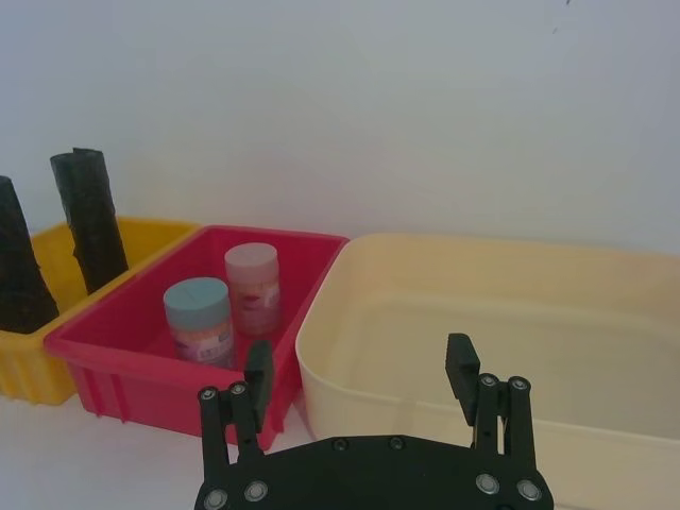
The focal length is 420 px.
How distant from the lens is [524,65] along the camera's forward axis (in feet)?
1.33

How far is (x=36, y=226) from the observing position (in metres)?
0.63

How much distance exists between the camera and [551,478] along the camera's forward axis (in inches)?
9.31

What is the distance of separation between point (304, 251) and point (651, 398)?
1.125 feet

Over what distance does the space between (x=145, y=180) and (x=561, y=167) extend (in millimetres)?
505

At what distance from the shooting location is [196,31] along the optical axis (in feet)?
1.49

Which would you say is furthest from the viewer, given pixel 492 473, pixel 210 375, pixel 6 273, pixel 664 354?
pixel 664 354

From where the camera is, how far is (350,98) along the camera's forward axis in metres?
0.45

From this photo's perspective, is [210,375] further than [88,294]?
No

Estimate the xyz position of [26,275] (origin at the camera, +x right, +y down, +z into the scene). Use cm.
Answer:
(-25.5, 1.7, 33.4)

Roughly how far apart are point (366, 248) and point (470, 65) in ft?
0.69

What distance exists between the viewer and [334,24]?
426mm

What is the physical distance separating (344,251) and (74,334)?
23.3 cm

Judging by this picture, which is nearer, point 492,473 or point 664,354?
point 492,473

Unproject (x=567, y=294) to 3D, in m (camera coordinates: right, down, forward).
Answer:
(0.236, 0.042, 0.434)

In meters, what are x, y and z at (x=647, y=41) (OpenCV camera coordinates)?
(0.277, -0.193, 0.375)

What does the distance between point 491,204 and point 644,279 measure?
0.17 metres

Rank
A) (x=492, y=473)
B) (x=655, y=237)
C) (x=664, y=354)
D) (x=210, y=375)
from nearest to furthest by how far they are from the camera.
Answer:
(x=492, y=473), (x=210, y=375), (x=664, y=354), (x=655, y=237)

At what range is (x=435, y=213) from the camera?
0.49 metres

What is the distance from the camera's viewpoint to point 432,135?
17.78 inches

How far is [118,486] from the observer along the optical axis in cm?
27.4

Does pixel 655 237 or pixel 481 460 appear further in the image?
pixel 655 237

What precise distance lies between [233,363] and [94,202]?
0.752 ft
